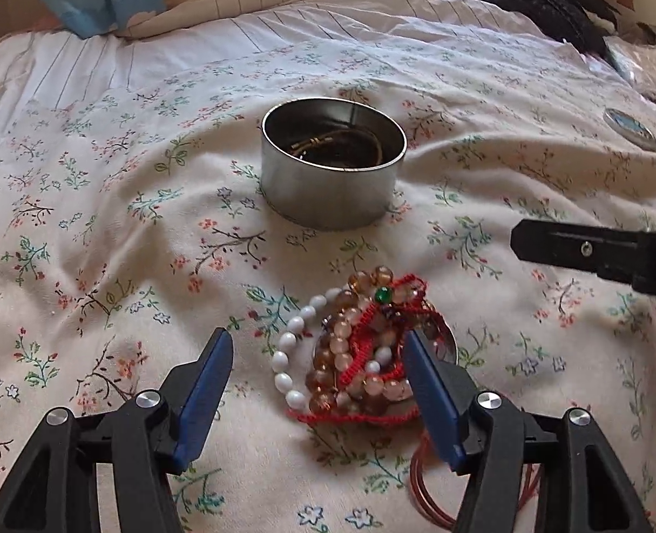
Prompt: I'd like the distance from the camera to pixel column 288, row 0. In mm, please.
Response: Looks like 634 mm.

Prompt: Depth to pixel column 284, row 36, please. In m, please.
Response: It's roughly 0.508 m from the lens.

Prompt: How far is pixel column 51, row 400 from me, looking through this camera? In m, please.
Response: 0.130 m.

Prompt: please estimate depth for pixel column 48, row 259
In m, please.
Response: 0.191 m from the camera.

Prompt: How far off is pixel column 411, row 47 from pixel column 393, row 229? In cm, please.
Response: About 42.5 cm apart.

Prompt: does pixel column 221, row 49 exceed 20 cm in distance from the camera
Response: Yes.

